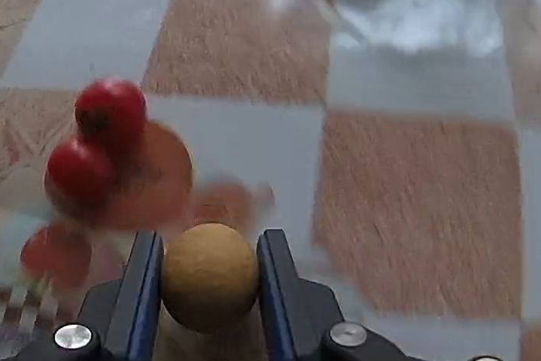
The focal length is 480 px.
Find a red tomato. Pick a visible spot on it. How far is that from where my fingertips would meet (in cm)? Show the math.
Where the fingertips would meet: pixel (211, 259), depth ≈ 12.9 cm
Red tomato: pixel (109, 110), depth ≈ 14.4 cm
Forward = object depth - fingertip depth = 14.4 - 12.9 = 1.5 cm
Right of the fingertips ≈ -3.1 cm
Down from the fingertips ≈ -4.2 cm
Distance = sqrt(forward^2 + right^2 + down^2) = sqrt(1.5^2 + (-3.1)^2 + (-4.2)^2) = 5.4 cm
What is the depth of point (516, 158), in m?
0.13
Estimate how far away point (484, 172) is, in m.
0.13
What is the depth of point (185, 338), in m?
0.12
